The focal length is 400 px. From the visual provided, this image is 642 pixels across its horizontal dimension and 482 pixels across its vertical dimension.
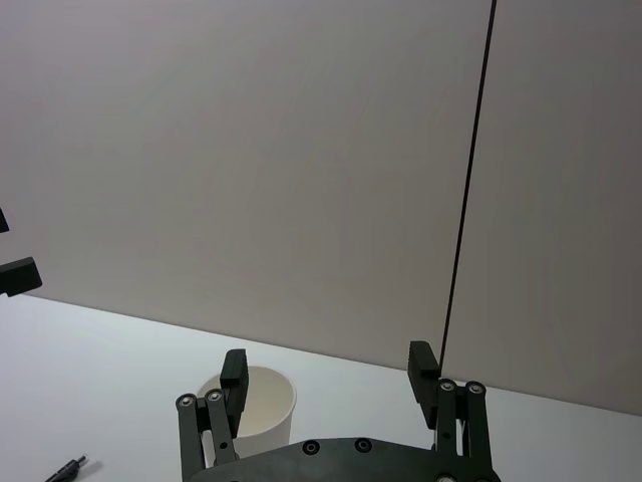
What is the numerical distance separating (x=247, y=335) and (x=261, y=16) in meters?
0.482

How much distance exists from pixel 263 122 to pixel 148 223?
265 mm

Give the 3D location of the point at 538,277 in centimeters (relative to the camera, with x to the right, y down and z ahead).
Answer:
(28.5, 4.8, 51.8)

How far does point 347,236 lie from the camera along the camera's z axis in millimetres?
570

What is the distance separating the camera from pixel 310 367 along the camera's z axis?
61.9 centimetres

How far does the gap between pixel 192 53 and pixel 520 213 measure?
0.494 meters

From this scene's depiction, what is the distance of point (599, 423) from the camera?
0.533 m

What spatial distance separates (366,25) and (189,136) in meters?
0.295

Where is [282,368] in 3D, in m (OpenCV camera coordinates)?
(-0.063, 0.198, 0.615)

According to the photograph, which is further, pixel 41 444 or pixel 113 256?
pixel 113 256

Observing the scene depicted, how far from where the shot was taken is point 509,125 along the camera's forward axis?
1.561 ft

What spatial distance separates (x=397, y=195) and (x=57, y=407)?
20.44 inches

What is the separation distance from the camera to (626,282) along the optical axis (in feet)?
1.614

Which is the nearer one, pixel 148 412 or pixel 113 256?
pixel 148 412

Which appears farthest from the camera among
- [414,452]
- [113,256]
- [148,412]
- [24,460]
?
[113,256]

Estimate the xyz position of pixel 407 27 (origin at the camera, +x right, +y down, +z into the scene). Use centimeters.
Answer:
(10.3, -25.9, 47.4)

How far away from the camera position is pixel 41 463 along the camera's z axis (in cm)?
42.7

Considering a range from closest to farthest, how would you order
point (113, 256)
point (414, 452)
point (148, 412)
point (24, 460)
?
1. point (414, 452)
2. point (24, 460)
3. point (148, 412)
4. point (113, 256)

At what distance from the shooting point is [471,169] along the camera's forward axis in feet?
1.644

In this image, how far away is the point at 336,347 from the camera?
630 millimetres

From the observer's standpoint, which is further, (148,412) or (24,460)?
(148,412)

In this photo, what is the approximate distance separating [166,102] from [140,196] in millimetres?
157

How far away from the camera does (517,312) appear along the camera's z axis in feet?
1.768
